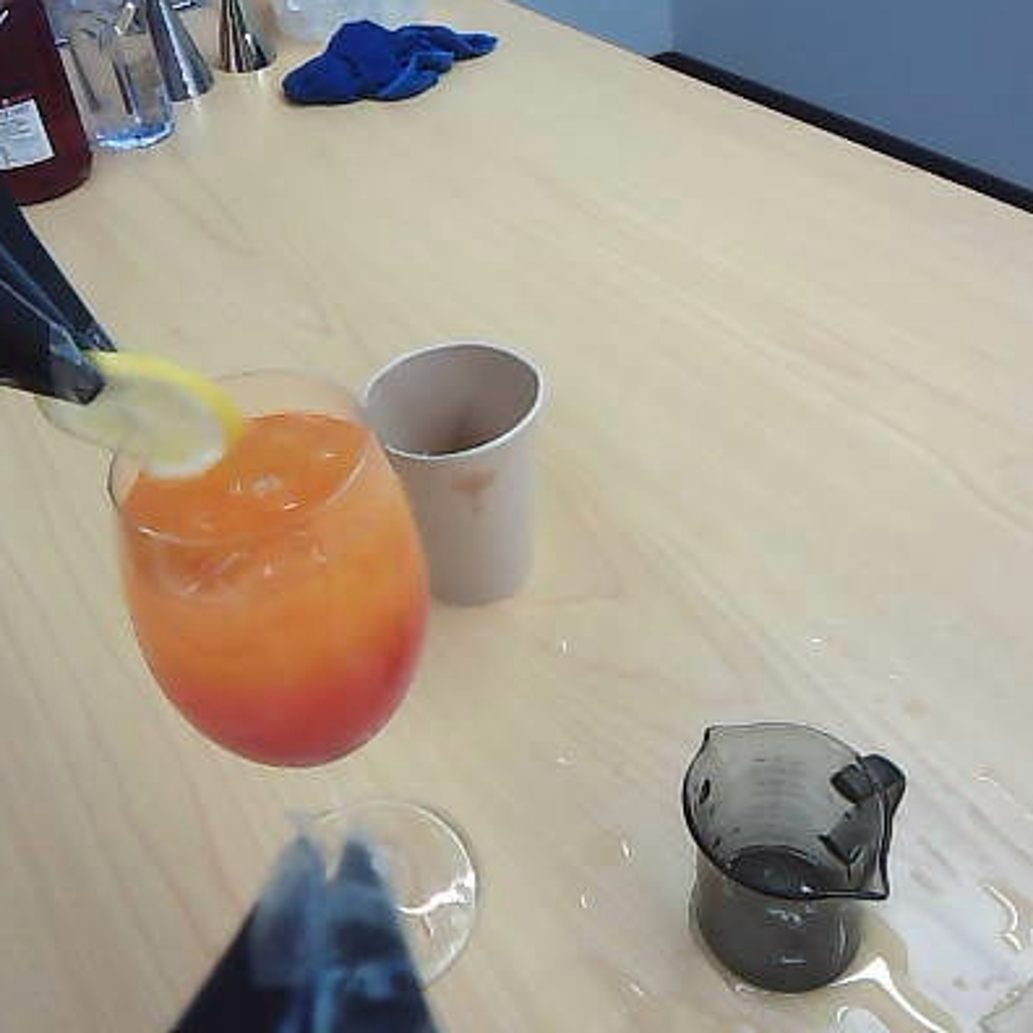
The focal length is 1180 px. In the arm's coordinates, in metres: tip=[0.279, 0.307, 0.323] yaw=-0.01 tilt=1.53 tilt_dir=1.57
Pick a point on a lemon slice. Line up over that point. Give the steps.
Lemon slice: pixel (149, 408)
Spot straight below the gripper: below the image
Offset right in the image ≈ -0.075 m
Offset up in the image ≈ 0.183 m
Image right, in the arm's axes = (cos(yaw), sin(yaw)) = (cos(-0.01), sin(-0.01)) = (1.000, -0.010)
Image up, in the arm's axes = (-sin(yaw), cos(yaw)) = (0.010, 1.000)
Move = offset right × image right + offset up × image up = -0.075 × (1.000, -0.010) + 0.183 × (0.010, 1.000) = (-0.073, 0.184) m
Target = tip + move = (0.279, 0.307) + (-0.073, 0.184) = (0.206, 0.491) m
Distance to move = √((-0.073)² + 0.184²) = 0.198 m
Lined up before the move (within 0.02 m)? 0.198 ≥ 0.02, so no
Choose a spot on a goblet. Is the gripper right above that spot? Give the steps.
Goblet: pixel (280, 590)
Spot straight below the gripper: below the image
Offset right in the image ≈ -0.041 m
Offset up in the image ≈ 0.144 m
Image right, in the arm's axes = (cos(yaw), sin(yaw)) = (cos(-0.01), sin(-0.01)) = (1.000, -0.010)
Image up, in the arm's axes = (-sin(yaw), cos(yaw)) = (0.010, 1.000)
Move = offset right × image right + offset up × image up = -0.041 × (1.000, -0.010) + 0.144 × (0.010, 1.000) = (-0.040, 0.144) m
Target = tip + move = (0.279, 0.307) + (-0.040, 0.144) = (0.239, 0.451) m
Distance to move = √((-0.040)² + 0.144²) = 0.149 m
Lined up (within 0.02 m)? 0.149 ≥ 0.02, so no
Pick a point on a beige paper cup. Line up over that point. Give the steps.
Beige paper cup: pixel (465, 465)
Spot straight below the gripper: below the image
Offset right in the image ≈ -0.006 m
Offset up in the image ≈ 0.299 m
Image right, in the arm's axes = (cos(yaw), sin(yaw)) = (cos(-0.01), sin(-0.01)) = (1.000, -0.010)
Image up, in the arm's axes = (-sin(yaw), cos(yaw)) = (0.010, 1.000)
Move = offset right × image right + offset up × image up = -0.006 × (1.000, -0.010) + 0.299 × (0.010, 1.000) = (-0.003, 0.299) m
Target = tip + move = (0.279, 0.307) + (-0.003, 0.299) = (0.276, 0.606) m
Distance to move = √((-0.003)² + 0.299²) = 0.299 m
Lined up before the move (within 0.02 m)? 0.299 ≥ 0.02, so no
